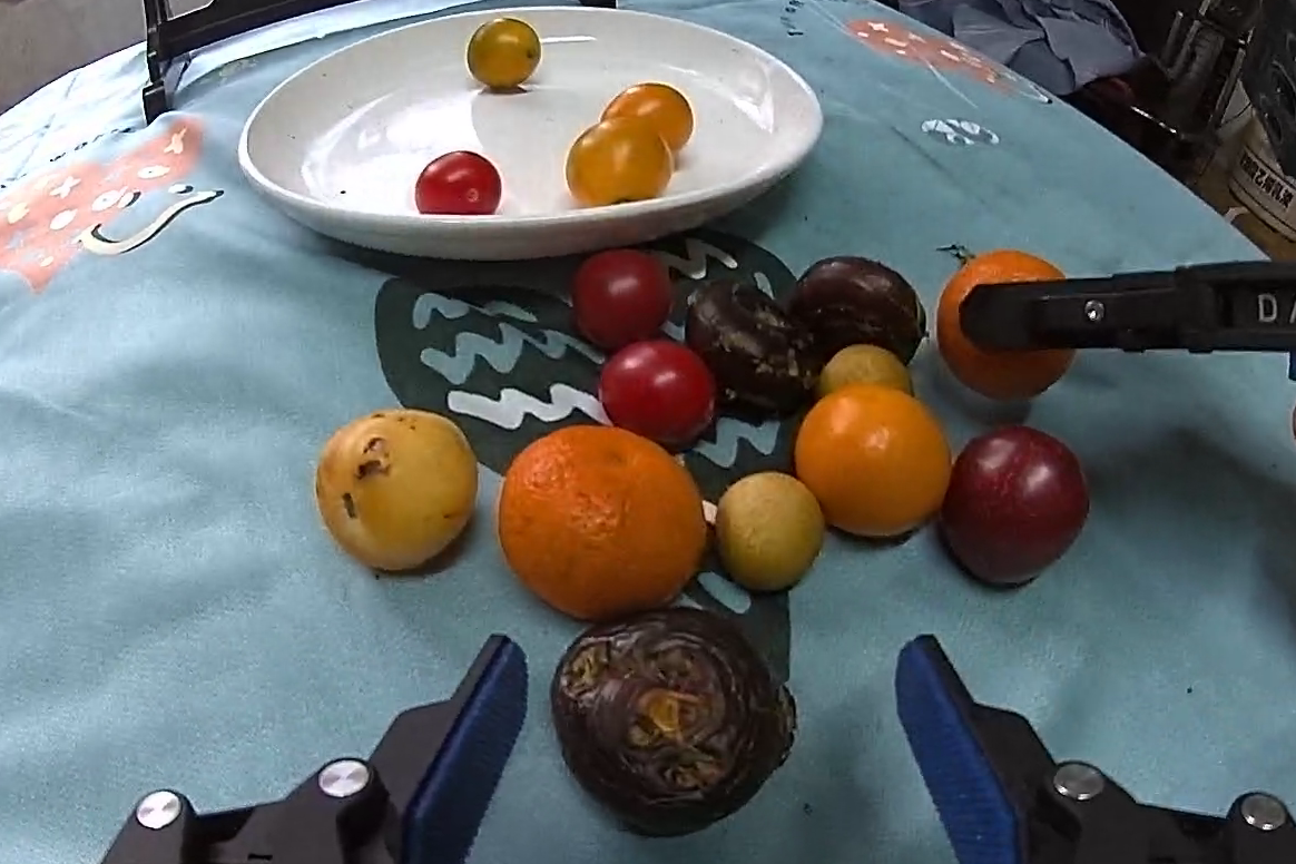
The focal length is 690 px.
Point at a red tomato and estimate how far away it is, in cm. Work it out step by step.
Location: (656, 391)
Opposite edges: (604, 367), (714, 411)
Apparent size = √((714 − 604)² + (411 − 367)²) = 118 px
True size ≈ 3.0 cm
Depth = focal length × true size ÷ apparent size = 690 × 3.0 ÷ 118 = 17.5 cm
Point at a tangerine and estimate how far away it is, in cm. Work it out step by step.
Location: (600, 517)
Opposite edges: (498, 522), (705, 522)
Apparent size = 705 − 498 = 207 px
True size ≈ 4.3 cm
Depth = focal length × true size ÷ apparent size = 690 × 4.3 ÷ 207 = 14.3 cm
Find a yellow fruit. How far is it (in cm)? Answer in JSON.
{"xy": [396, 477], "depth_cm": 13.1}
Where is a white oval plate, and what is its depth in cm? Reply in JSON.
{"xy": [341, 145], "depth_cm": 25.4}
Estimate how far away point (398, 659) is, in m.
0.136
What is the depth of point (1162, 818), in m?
0.066
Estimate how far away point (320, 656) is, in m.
0.132
